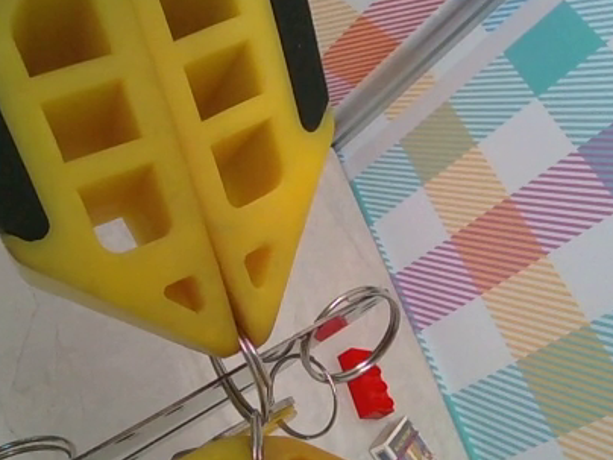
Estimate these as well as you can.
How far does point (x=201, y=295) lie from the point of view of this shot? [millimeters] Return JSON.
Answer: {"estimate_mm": 86}
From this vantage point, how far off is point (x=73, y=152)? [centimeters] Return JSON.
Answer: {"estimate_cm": 8}
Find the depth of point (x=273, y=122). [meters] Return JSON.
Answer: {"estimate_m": 0.09}
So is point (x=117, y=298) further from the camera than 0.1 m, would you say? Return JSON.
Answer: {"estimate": false}
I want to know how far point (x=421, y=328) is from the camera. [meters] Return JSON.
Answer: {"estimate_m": 0.77}
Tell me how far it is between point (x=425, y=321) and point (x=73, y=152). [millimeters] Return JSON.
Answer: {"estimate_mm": 718}
